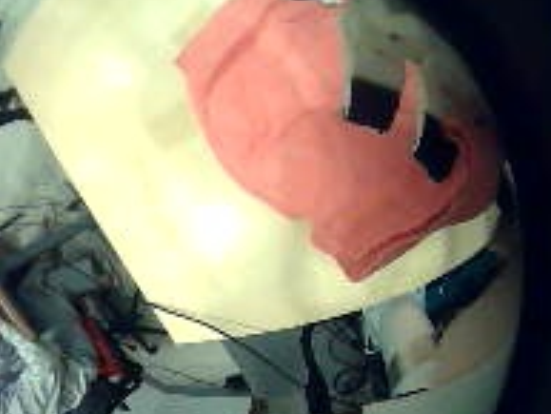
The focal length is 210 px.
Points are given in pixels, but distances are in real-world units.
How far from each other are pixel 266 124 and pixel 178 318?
352 mm

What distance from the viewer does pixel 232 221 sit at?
30.4cm

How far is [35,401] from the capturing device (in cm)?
20.5

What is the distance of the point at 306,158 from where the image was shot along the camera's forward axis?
0.859 ft

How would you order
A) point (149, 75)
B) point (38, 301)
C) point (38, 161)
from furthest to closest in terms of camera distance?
point (38, 161) → point (38, 301) → point (149, 75)

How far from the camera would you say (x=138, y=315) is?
3.821 ft

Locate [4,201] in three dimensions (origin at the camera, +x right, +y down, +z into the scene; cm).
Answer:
(-239.2, -29.1, 91.8)

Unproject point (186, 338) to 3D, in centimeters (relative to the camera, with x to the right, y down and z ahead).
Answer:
(-15.0, 26.1, 35.4)

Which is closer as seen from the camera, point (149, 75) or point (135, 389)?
point (149, 75)

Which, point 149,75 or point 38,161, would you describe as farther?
point 38,161

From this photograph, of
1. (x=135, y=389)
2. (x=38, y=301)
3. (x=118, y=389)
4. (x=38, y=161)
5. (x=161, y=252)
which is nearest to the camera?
(x=161, y=252)

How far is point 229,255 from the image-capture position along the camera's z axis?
12.45 inches

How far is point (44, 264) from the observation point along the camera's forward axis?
2.136 ft

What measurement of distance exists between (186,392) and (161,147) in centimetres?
199.7

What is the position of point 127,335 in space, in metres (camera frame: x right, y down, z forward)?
(-0.977, 0.937, 1.099)

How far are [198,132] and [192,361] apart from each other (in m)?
1.68

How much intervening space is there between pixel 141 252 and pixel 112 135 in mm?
205

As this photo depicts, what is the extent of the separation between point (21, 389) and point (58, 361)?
0.708ft

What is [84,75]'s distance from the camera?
0.24 meters

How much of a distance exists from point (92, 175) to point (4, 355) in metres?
1.09

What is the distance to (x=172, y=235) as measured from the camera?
0.31 m

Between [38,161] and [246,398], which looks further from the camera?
[246,398]

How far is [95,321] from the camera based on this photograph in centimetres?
72.8
